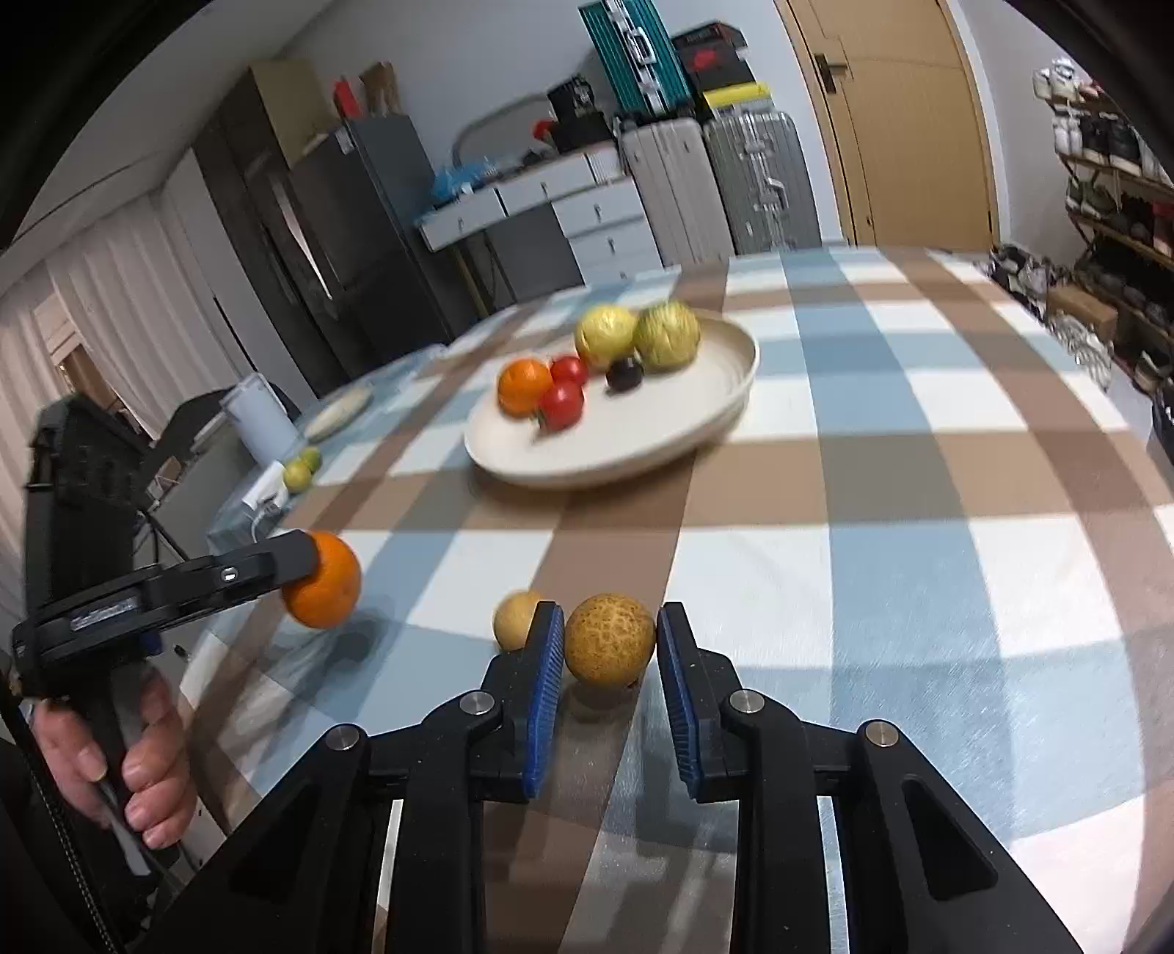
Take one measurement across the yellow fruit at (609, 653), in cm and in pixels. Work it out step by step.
Physical size ≈ 2.4 cm
Endpoints: (609, 594), (609, 687)
Apparent size = 687 − 594 = 93 px
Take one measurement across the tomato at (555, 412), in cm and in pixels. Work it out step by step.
Physical size ≈ 3.3 cm
Endpoints: (541, 427), (580, 387)
Apparent size = √((580 − 541)² + (427 − 387)²) = 56 px
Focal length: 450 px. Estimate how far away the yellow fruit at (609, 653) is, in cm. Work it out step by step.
Depth = focal length × physical size ÷ apparent size = 450 × 2.4 ÷ 93 = 11.6 cm
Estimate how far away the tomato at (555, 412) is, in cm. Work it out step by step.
Depth = focal length × physical size ÷ apparent size = 450 × 3.3 ÷ 56 = 26.5 cm
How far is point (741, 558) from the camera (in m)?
0.160
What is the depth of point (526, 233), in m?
1.920
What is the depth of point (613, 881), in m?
0.091
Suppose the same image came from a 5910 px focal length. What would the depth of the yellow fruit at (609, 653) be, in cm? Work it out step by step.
Depth = focal length × physical size ÷ apparent size = 5910 × 2.4 ÷ 93 = 152.5 cm
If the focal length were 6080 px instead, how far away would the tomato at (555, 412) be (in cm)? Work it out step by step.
Depth = focal length × physical size ÷ apparent size = 6080 × 3.3 ÷ 56 = 358.3 cm
